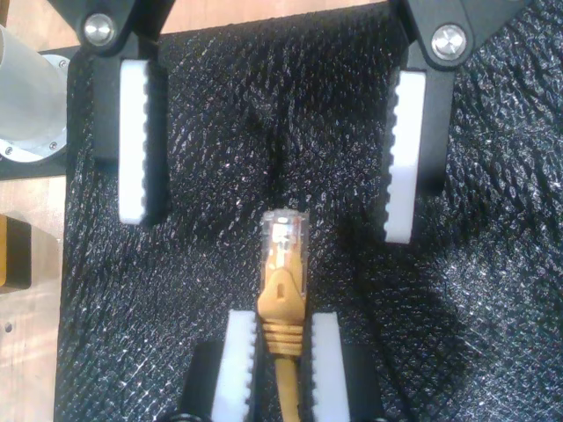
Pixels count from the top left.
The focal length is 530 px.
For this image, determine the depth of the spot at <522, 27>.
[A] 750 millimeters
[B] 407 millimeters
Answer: [B] 407 millimeters
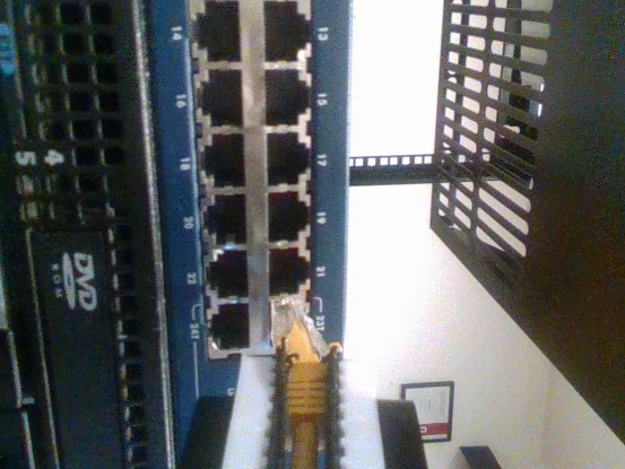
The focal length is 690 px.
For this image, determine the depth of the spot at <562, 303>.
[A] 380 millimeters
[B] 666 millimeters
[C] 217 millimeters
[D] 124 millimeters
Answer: [A] 380 millimeters
